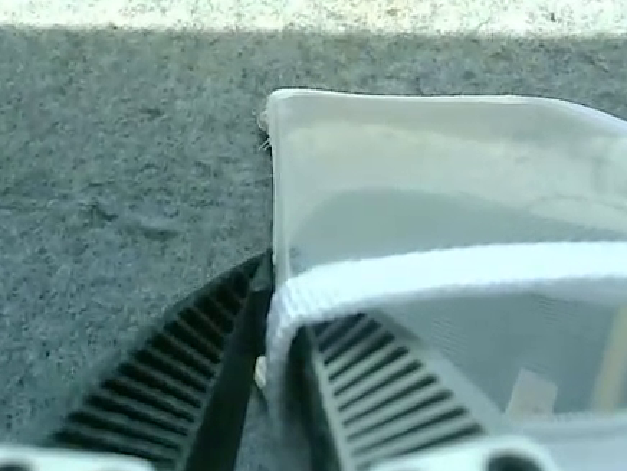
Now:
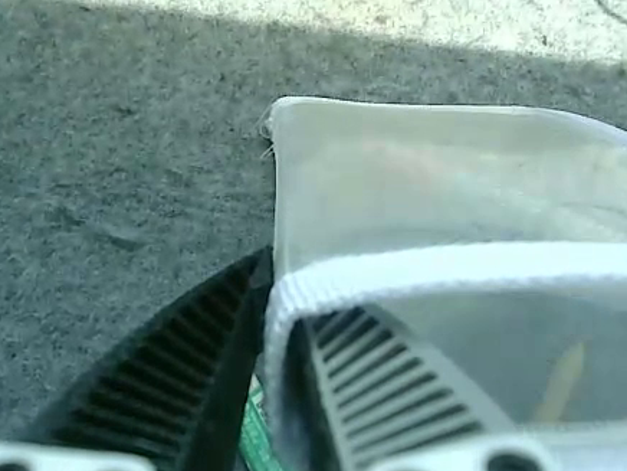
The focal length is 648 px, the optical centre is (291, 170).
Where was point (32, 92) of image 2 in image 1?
[65, 103]
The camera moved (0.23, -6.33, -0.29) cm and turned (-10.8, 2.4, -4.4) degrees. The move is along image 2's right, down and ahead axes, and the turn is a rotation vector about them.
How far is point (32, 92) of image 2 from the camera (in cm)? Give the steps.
Same point in image 1: (65, 103)
Lens distortion: small
With the camera's turn undone = (65, 103) rotated by (10.8, -2.4, 4.4) degrees = (35, -46)
Shift in y = -46 - 92 = -138 px
Pixels from centre = -46 - 170 = -216 px
Depth = (focal length * move down - pixels from centre * move ahead) / shift = (648 * (-6.33) - (-216) * (-0.29)) / (-138) = (-4101.84 - 62.64) / (-138) = -4164.48 / (-138) = 30.2 cm
